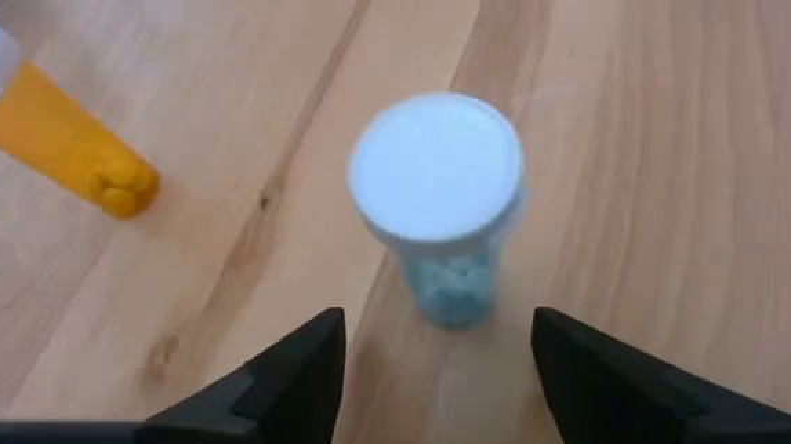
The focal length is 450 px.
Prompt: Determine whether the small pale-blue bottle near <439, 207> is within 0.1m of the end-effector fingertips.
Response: yes

